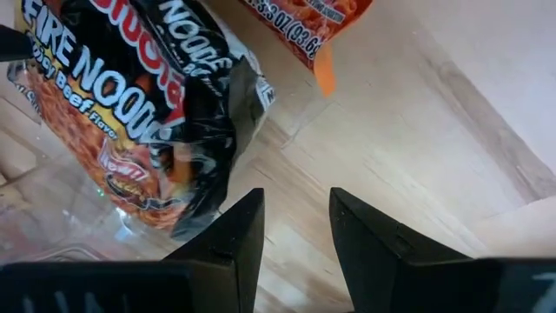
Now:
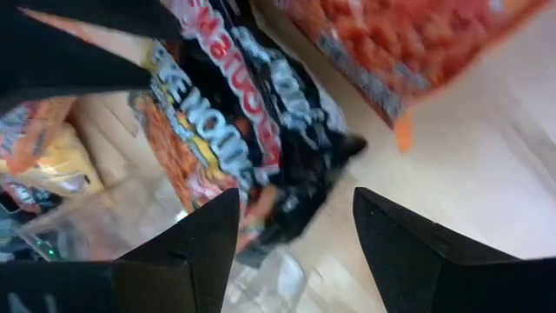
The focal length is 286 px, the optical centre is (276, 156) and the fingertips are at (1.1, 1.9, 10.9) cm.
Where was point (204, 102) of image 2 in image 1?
[97, 62]
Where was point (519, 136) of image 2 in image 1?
[432, 70]
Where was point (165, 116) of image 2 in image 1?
[56, 86]
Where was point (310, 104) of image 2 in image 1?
[217, 53]
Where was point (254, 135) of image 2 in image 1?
[159, 90]
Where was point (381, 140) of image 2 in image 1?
[310, 92]
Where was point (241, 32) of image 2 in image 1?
out of view
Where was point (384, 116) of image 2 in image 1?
[303, 57]
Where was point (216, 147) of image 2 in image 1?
[121, 113]
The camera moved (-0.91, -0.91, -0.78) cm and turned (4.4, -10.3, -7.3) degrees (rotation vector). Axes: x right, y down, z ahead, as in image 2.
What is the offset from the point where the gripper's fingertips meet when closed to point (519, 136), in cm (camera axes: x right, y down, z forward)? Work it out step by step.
In image 1: (432, 70)
Lens distortion: small
Corrected for the turn = (432, 70) rotated by (-4.4, 10.3, 7.3) degrees = (513, 110)
Shift in y = 110 − 136 = -26 px
Pixels from centre = 110 − 156 = -46 px
Depth = (focal length × move down − pixels from centre × move ahead) / shift = (286 × (-0.91) − (-46) × (-0.78)) / (-26) = (-260.26 − 35.88) / (-26) = -296.14 / (-26) = 11.4 cm
Right of the camera ≈ 9.9 cm
Down from the camera ≈ -0.8 cm
From the fingertips = (right, down, depth) − fingertips = (9.9, -0.8, 11.4) − (1.1, 1.9, 10.9) = (8.8, -2.7, 0.5) cm
Would the fingertips close on that exact spot? no
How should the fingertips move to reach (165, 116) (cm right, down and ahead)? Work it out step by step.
In image 1: (56, 86)
Lens distortion: small, but there's too little parallax to triangulate reliably
Depth ≈ 15.2 cm
Right of the camera = (x − centre x) × depth / focal length = (165 − 276) × 15.2 / 286 = -5.9 cm
Down from the camera = (y − centre y) × depth / focal length = (116 − 156) × 15.2 / 286 = -2.1 cm
From the fingertips = (right, down, depth) − fingertips = (-5.9, -2.1, 15.2) − (1.1, 1.9, 10.9) = (-7.0, -4.0, 4.3) cm
Would the fingertips close on that exact spot? no
